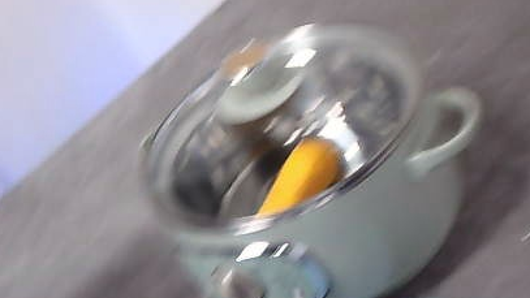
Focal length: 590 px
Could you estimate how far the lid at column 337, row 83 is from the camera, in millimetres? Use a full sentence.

The z-distance from the camera to the lid at column 337, row 83 is 524 mm.

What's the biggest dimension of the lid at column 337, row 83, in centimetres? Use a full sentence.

Judging from the image, the lid at column 337, row 83 is about 22.9 cm long.

